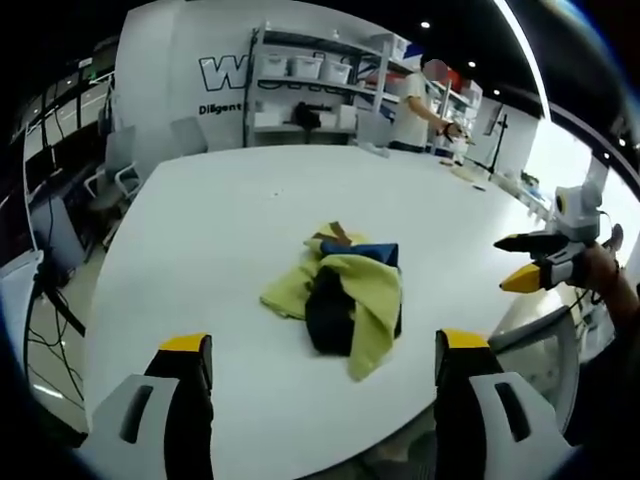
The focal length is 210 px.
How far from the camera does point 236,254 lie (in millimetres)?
374

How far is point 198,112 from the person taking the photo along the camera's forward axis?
72.01 inches

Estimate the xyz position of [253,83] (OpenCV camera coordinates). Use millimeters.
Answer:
(-665, -1456, 1503)

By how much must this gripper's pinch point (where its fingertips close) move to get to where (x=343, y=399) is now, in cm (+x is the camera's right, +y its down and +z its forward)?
(2.5, 14.0, 7.7)

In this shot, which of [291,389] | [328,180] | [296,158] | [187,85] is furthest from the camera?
[187,85]

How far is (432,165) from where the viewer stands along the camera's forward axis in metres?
1.268

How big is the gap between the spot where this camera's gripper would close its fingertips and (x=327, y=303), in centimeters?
15.5

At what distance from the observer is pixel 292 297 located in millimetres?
304

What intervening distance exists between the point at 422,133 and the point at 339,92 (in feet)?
5.836

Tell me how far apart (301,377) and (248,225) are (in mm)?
337

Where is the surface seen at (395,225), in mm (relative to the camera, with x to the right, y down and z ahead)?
(185, -37, 534)

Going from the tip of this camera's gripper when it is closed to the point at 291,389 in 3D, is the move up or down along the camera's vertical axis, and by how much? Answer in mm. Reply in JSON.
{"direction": "down", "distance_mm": 128}

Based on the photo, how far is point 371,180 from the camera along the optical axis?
30.80 inches

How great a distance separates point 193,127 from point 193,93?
0.674 metres

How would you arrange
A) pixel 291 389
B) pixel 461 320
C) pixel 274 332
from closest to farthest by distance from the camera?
pixel 291 389 < pixel 274 332 < pixel 461 320

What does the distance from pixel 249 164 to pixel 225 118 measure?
1.940 metres

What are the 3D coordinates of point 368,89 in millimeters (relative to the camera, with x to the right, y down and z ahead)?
(566, -1950, 2214)

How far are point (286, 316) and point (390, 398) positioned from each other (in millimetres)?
186

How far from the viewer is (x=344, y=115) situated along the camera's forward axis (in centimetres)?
224.7

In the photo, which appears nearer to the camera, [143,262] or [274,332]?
[274,332]

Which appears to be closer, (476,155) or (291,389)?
(291,389)

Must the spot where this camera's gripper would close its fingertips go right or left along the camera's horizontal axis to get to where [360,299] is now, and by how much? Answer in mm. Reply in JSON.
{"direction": "right", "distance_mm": 49}

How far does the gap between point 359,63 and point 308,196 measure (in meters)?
3.032

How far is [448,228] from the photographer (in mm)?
571

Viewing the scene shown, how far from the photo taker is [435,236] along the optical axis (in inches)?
20.54

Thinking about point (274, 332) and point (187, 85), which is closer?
point (274, 332)

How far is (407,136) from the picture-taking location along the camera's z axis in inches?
56.97
